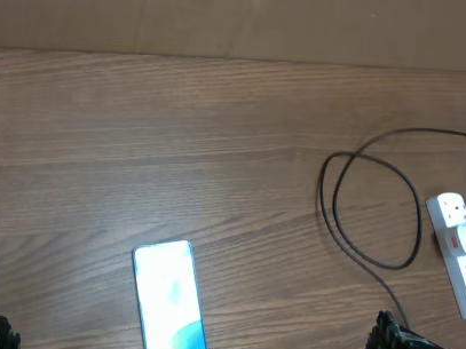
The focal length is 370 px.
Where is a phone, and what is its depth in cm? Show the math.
Pixel: (174, 332)
Endpoints: (140, 313), (198, 305)
Size in the image = √((198 − 140)² + (313 − 305)²) = 59 px
True size ≈ 7.3 cm
Distance = focal length × true size ÷ size in the image = 370 × 7.3 ÷ 59 = 45.8 cm
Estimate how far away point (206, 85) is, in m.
0.57
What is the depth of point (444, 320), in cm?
59.7
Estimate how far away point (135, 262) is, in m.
0.47
